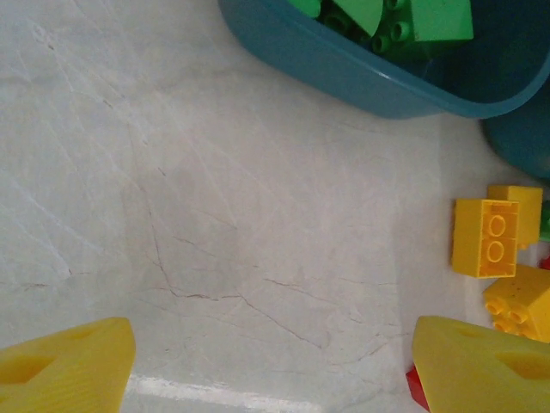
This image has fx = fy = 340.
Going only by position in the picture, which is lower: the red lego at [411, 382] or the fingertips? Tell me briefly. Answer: The red lego at [411, 382] is lower in the picture.
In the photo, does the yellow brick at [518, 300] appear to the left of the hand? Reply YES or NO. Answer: NO
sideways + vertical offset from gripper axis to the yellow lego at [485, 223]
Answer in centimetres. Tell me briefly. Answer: You'd move 13.1 cm to the right and 2.6 cm down.
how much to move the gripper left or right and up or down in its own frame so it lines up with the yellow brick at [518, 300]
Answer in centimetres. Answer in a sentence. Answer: It's 15.7 cm to the right and 7.3 cm down in the gripper's frame.
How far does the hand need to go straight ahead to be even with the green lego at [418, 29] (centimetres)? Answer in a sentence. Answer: Moving straight along its axis, the tool tip reaches the level of the green lego at [418, 29] after 12.2 cm.
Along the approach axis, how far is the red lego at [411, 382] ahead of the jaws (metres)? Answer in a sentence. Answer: The approach-axis offset between the TCP and the red lego at [411, 382] is 0.075 m.
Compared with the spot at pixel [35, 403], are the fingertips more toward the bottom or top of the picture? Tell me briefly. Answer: The fingertips are nearer the top of the picture than the spot at pixel [35, 403].
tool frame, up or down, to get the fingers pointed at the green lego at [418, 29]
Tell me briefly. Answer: Move the gripper up.
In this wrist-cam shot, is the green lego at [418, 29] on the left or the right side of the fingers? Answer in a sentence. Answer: Relative to my fingers, the green lego at [418, 29] is on my right.
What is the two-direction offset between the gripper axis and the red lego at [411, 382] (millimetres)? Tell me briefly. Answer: It's 90 mm to the right and 122 mm down.
